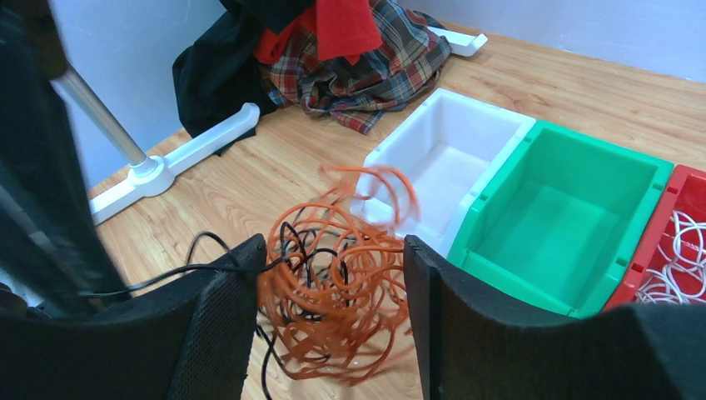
can u tell if the white bin seen at (x=452, y=143) is left or right of gripper
Pretty sure it's right.

How far must I push the gripper forward so the fingertips line up with the green rectangular bin seen at (x=557, y=217)?
15.2 cm more.

If we only count the gripper's forward direction, how far is the red rectangular bin seen at (x=683, y=197) from the fingertips?
12.3 cm or so.

